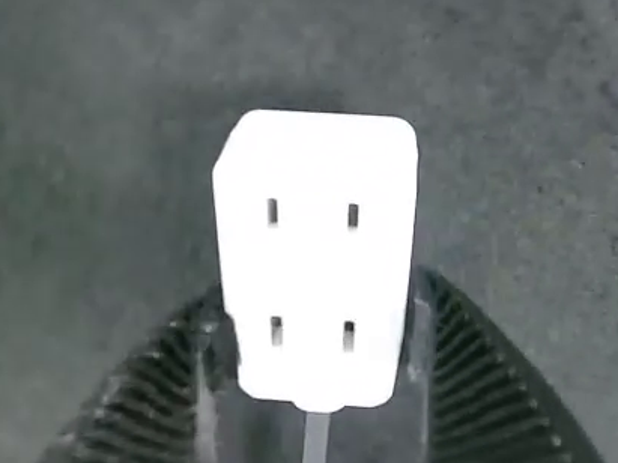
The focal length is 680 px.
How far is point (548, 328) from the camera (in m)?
0.153
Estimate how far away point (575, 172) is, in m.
0.135
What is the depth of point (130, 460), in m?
0.086
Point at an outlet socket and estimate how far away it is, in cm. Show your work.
Location: (316, 253)
Opposite edges: (218, 257), (409, 267)
Size in the image = √((409 − 218)² + (267 − 257)²) = 191 px
Physical size ≈ 3.1 cm
Depth = focal length × physical size ÷ size in the image = 680 × 3.1 ÷ 191 = 11.0 cm
